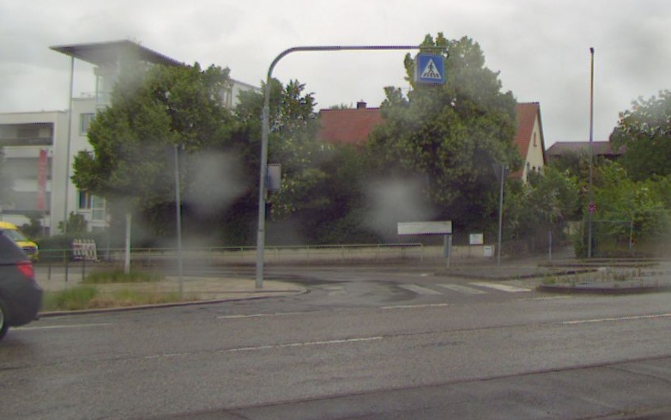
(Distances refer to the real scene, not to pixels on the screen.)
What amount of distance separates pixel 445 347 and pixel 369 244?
37.5m

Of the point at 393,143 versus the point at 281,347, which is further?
the point at 393,143

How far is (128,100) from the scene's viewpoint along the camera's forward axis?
2826 centimetres

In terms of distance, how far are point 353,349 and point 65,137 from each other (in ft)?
243

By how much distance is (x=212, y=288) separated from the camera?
1656 cm

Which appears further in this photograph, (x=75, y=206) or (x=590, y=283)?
(x=75, y=206)

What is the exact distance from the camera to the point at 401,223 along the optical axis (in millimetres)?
46045

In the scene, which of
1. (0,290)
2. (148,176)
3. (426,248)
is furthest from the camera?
(426,248)

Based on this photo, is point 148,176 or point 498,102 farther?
point 498,102

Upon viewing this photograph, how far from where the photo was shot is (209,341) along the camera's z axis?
9.50 metres

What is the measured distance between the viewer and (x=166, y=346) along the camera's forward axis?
9296 mm

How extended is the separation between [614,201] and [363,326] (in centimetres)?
3536

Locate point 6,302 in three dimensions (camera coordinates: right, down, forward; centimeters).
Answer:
(-376, 102, 983)

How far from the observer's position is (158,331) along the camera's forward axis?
10.2 m

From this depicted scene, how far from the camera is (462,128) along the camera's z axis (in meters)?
41.6

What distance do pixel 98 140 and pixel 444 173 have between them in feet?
66.0

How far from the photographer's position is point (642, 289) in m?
15.9

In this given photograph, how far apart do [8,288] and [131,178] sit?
18.2 m

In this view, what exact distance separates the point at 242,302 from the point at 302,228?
33.9 metres

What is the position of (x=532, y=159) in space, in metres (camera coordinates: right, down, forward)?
(15.37, -3.79, 65.28)

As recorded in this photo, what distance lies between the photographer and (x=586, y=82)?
42263 mm

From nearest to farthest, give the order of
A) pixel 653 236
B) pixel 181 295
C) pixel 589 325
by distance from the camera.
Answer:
pixel 589 325 < pixel 181 295 < pixel 653 236

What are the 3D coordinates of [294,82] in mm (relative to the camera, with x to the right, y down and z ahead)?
(-3219, -9832, 67540)
